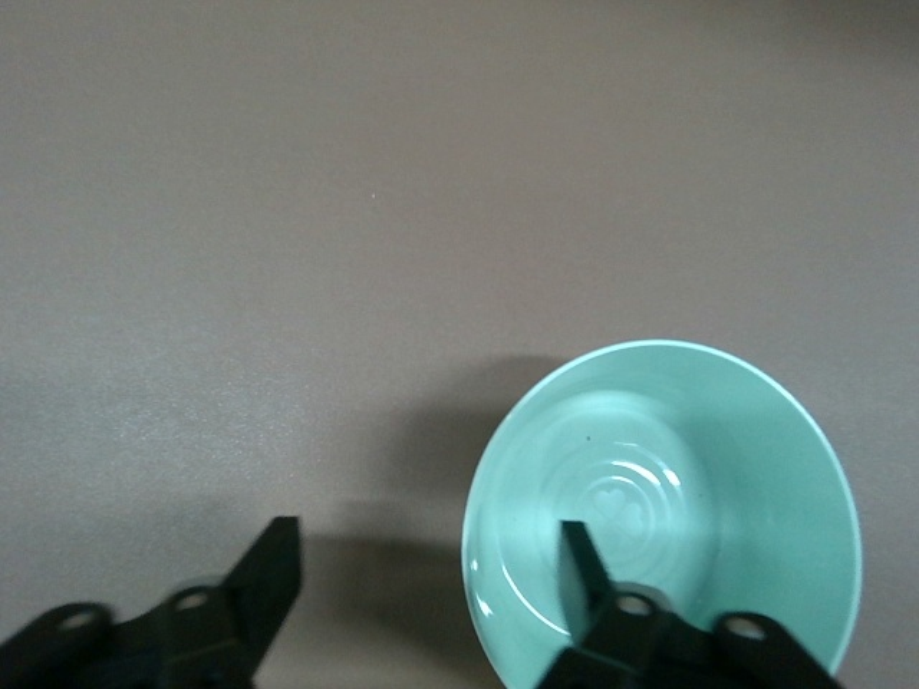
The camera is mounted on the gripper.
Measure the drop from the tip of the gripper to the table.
The tips are 1.3 inches up.

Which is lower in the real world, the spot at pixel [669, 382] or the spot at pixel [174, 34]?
The spot at pixel [174, 34] is lower.

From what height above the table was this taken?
The camera is at 8.1 inches.

